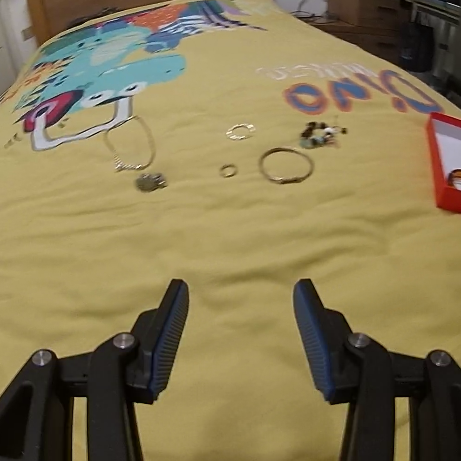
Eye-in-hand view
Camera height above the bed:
23.8 centimetres
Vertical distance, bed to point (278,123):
0.0 centimetres
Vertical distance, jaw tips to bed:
11.7 centimetres
